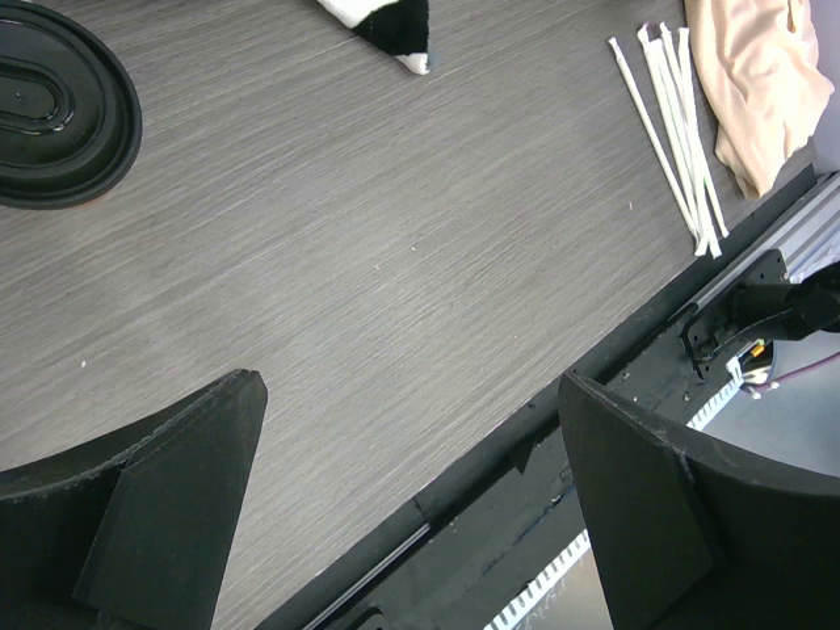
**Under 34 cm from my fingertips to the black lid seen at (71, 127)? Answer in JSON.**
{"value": true}

